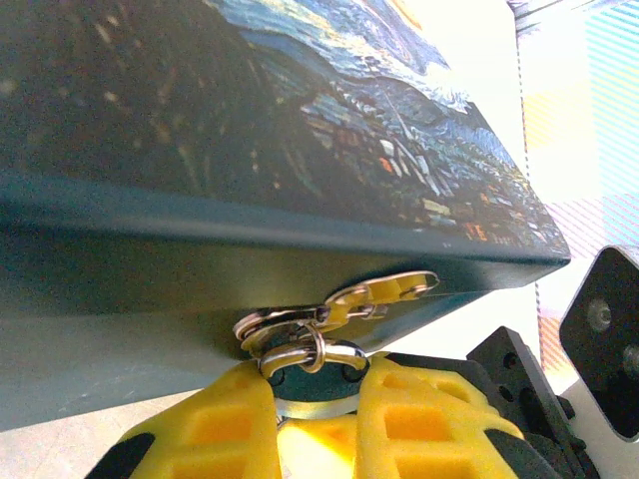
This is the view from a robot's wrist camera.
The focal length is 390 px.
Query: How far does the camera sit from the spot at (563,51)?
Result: Approximately 59 centimeters.
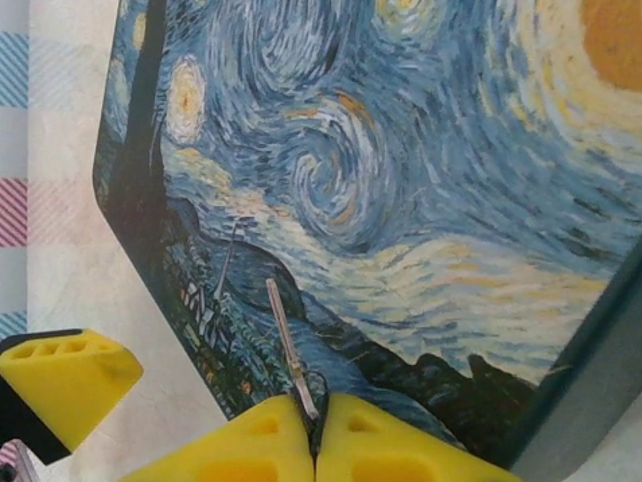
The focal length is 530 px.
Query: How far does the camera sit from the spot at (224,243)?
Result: Approximately 13 centimeters.
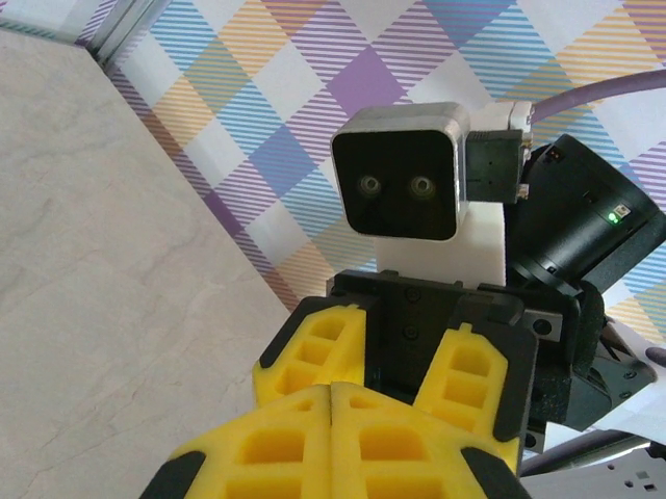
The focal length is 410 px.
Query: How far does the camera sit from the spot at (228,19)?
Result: Approximately 64 centimeters.
